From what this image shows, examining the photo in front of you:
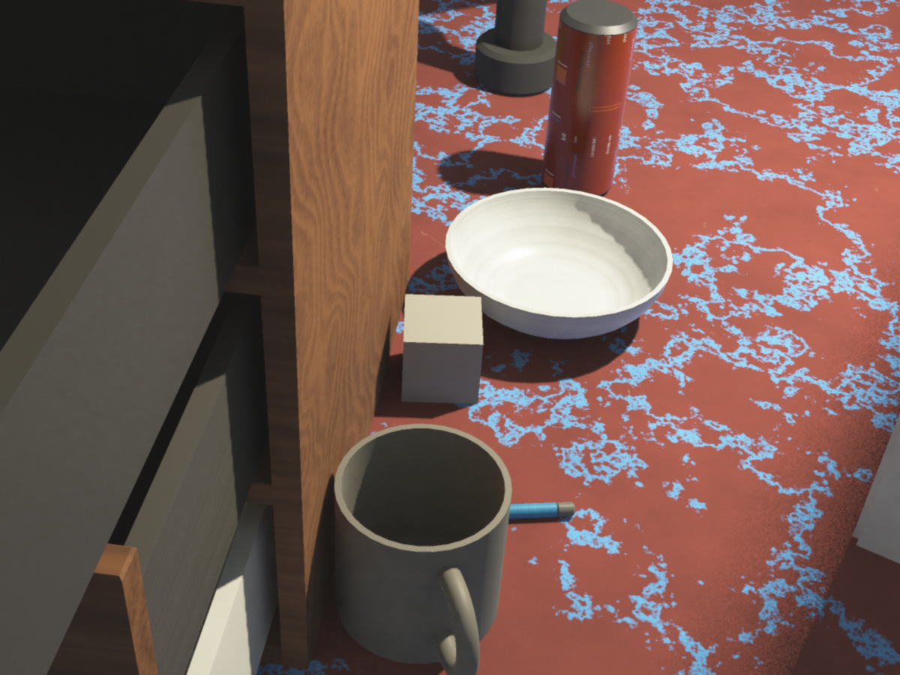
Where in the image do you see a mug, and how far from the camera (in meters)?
(421, 508), 0.591 meters

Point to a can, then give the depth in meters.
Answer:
(588,95), 0.813 meters

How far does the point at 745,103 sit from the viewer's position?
100.3 centimetres

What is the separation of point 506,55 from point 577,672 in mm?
573

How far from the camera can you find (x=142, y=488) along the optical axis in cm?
46.0

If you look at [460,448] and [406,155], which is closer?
[460,448]

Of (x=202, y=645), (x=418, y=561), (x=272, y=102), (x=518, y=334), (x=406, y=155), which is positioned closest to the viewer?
(x=272, y=102)

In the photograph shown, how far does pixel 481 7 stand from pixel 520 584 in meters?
0.699

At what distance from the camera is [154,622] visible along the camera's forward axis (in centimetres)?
35.7

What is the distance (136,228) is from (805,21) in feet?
3.227

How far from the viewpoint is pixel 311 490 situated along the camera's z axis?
1.614 feet

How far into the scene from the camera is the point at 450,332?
66.7 cm

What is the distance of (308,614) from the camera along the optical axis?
52.3 cm

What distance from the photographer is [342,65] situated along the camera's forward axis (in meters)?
0.448

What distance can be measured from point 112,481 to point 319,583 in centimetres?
25.3

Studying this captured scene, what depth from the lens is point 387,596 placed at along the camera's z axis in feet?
1.706

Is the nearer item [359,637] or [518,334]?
[359,637]

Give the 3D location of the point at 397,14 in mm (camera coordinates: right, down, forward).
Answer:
(-26, -157, 578)

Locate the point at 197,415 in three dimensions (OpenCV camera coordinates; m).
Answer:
(-0.083, 0.025, 0.390)
